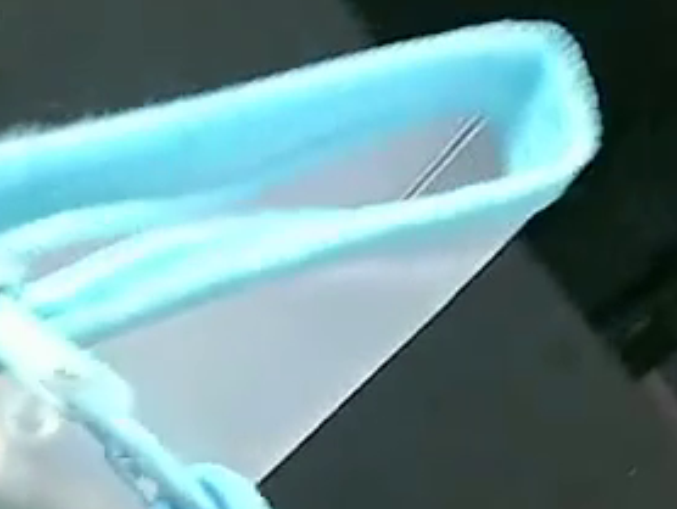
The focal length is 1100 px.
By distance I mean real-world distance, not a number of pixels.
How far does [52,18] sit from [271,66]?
95mm

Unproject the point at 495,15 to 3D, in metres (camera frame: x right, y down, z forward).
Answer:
(0.099, -0.149, 0.714)

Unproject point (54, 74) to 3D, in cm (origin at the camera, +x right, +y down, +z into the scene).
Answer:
(-10.7, -6.7, 43.0)

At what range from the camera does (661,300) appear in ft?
3.200

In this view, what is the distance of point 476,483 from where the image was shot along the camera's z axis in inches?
15.92

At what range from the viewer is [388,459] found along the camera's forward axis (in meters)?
0.392

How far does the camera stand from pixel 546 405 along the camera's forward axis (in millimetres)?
446

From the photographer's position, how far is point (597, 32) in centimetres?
66.7

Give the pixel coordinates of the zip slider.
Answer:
(10, 317)

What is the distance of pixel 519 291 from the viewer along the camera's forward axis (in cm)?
48.1

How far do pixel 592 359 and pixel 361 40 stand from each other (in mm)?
186

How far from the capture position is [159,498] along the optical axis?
0.396ft

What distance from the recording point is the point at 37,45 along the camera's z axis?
0.435m
